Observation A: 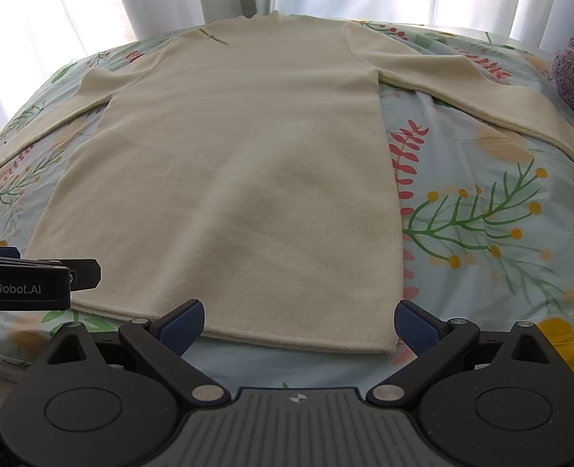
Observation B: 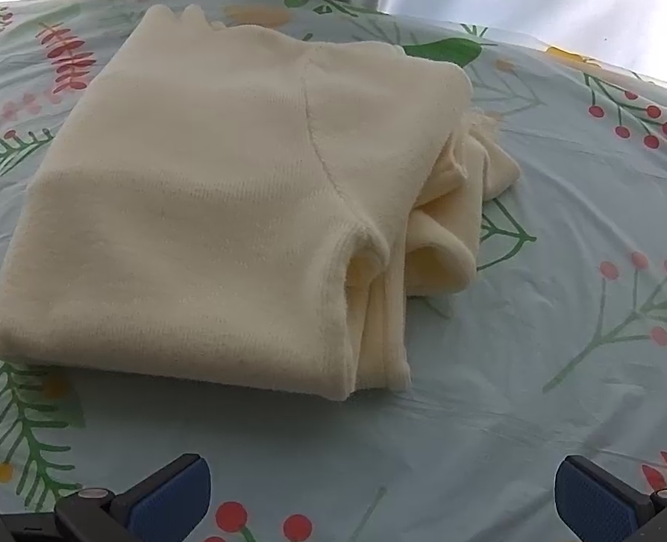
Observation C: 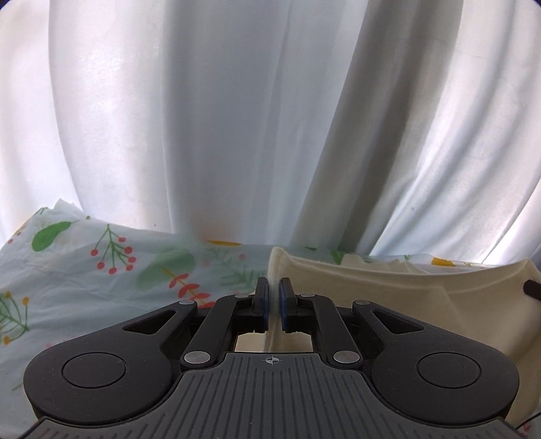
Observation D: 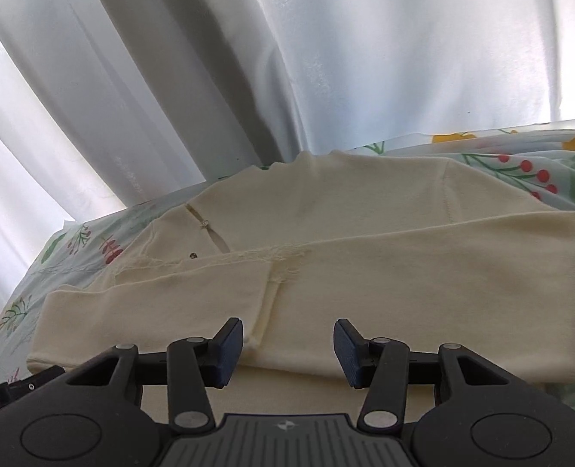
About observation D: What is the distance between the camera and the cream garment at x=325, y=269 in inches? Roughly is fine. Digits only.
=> 9
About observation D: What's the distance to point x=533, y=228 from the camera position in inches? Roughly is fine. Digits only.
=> 7
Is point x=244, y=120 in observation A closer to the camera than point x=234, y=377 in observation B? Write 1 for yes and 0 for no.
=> 0
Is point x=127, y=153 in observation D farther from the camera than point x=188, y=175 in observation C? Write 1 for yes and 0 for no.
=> 1
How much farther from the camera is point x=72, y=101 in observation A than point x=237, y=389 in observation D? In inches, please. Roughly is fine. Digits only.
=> 10
